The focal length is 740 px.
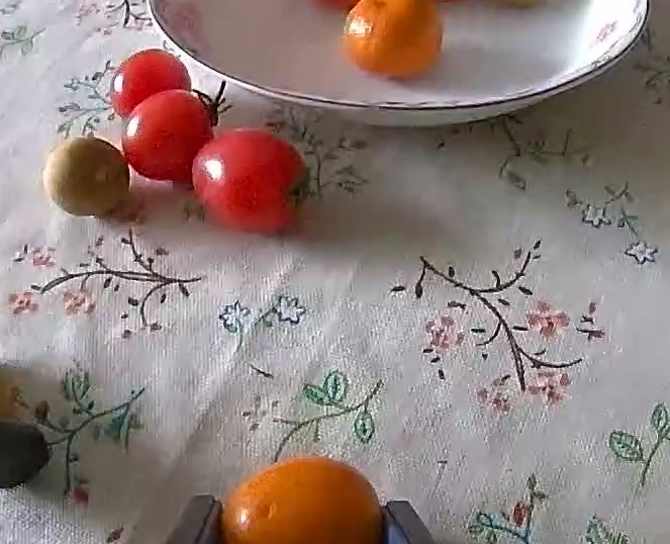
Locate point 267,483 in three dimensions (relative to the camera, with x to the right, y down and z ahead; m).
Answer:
(-0.012, 0.038, 0.133)

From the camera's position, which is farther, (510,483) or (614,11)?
(614,11)

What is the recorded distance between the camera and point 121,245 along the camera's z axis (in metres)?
0.225

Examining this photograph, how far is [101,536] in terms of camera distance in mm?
168

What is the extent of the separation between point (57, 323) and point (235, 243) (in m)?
0.058

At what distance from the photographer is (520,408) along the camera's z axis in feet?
0.601

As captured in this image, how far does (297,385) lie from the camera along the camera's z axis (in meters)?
0.192

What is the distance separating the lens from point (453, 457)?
17.7 cm

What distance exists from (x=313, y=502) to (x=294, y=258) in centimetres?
10.0

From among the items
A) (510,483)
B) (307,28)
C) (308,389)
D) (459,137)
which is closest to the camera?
(510,483)

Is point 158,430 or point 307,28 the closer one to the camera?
point 158,430

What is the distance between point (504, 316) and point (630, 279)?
1.58 inches

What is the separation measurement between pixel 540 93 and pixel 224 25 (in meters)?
0.125

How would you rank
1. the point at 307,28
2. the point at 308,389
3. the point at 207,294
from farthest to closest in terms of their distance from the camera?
the point at 307,28
the point at 207,294
the point at 308,389

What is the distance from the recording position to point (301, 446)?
0.181m

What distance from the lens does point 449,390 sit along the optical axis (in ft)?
0.617

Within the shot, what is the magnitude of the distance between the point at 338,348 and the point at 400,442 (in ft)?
0.104

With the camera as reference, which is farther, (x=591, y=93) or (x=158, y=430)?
(x=591, y=93)

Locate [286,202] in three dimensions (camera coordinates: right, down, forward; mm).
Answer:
(-14, -20, 212)

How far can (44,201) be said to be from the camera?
23.9 cm

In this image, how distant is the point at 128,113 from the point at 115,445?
0.116 meters

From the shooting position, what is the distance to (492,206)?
0.739 ft

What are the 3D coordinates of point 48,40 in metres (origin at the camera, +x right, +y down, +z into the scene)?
(-0.120, -0.101, 0.295)
